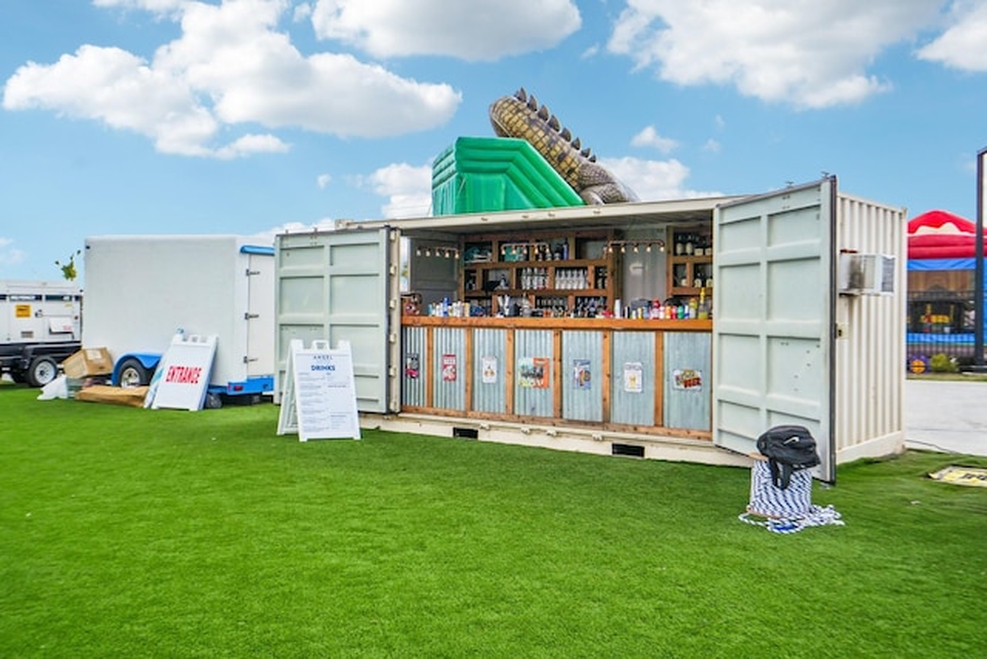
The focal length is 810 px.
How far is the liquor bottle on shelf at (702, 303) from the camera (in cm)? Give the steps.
Edges: (705, 287), (702, 319)
Real size ~ 37.0 cm
Size in pixels = sqrt((705 - 702)**2 + (319 - 287)**2) = 32 px
Depth = focal length * real size / size in pixels = 810 * 37.0 / 32 = 936.6 cm
